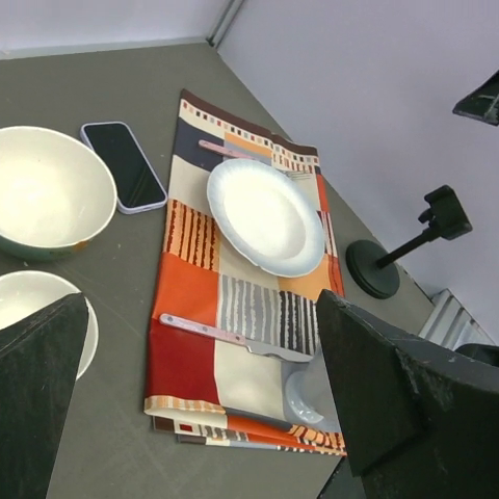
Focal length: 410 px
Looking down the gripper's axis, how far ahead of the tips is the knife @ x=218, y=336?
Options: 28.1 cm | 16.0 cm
16.0 cm
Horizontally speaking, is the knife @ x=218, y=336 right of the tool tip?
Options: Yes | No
Yes
